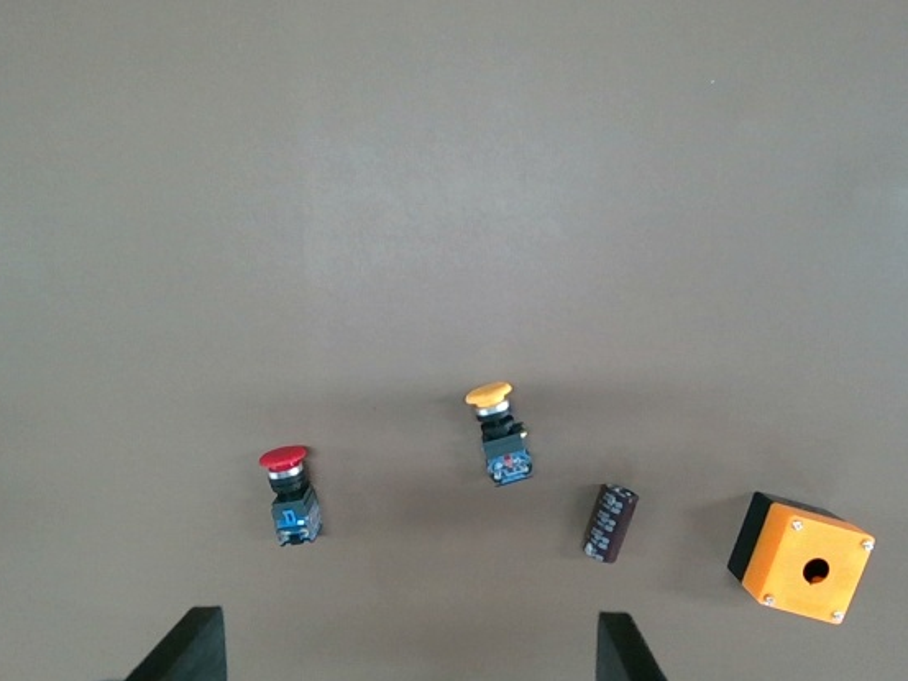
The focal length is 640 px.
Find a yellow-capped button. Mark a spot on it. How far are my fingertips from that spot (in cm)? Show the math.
Where the fingertips would meet: at (417, 627), depth ≈ 16.4 cm
Yellow-capped button: at (490, 394), depth ≈ 51.2 cm
Forward = object depth - fingertip depth = 51.2 - 16.4 = 34.8 cm
Right of the fingertips ≈ 3.6 cm
Down from the fingertips ≈ -6.1 cm
Distance = sqrt(forward^2 + right^2 + down^2) = sqrt(34.8^2 + 3.6^2 + (-6.1)^2) = 35.5 cm
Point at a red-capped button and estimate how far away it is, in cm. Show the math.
Pixel: (284, 458)
Opposite edges: (260, 459), (302, 459)
Size in pixels = 302 - 260 = 42 px
True size ≈ 3.6 cm
Depth = focal length * true size / size in pixels = 640 * 3.6 / 42 = 54.9 cm
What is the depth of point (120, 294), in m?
0.528
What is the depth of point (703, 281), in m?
0.522
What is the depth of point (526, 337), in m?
0.532
